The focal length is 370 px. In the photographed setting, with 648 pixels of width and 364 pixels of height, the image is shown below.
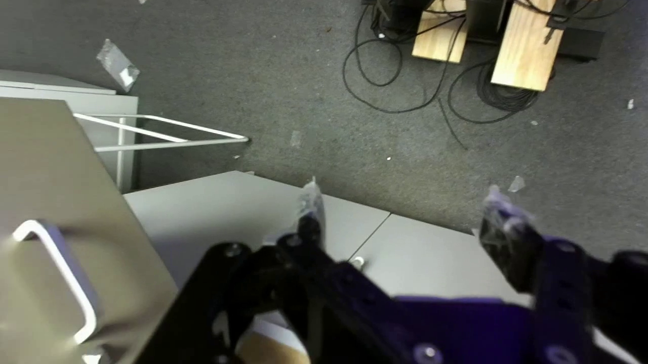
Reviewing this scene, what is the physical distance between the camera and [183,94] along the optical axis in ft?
5.03

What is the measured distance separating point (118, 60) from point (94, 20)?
0.22 m

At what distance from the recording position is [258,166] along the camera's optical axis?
4.724 ft

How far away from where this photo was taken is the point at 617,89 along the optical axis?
1000 millimetres

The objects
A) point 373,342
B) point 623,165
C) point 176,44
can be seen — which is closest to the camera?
point 373,342

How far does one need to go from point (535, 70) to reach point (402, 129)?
407 millimetres

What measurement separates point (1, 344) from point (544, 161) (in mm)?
1203

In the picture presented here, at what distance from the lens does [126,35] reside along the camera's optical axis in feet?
5.26

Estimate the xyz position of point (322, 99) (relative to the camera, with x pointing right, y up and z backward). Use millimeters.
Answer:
(-14, 299, -1311)

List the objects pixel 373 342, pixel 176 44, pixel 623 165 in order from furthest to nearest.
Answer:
pixel 176 44
pixel 623 165
pixel 373 342

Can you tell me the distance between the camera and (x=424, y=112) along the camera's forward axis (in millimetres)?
1190

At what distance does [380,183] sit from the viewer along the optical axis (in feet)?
4.16

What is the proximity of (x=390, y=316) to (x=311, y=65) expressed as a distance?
131.0 centimetres

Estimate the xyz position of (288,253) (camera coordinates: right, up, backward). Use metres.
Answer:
(-0.012, -0.021, -0.115)

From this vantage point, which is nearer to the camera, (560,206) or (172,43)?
(560,206)

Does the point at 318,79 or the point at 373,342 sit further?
the point at 318,79

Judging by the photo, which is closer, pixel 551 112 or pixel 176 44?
pixel 551 112

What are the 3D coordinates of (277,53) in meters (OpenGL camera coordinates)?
(-0.178, 0.476, -1.354)

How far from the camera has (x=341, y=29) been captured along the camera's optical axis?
125.5 centimetres

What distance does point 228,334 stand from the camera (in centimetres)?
9.3

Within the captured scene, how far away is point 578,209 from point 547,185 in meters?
0.10

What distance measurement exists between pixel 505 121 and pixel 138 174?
1.51 m

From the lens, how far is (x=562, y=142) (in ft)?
3.48
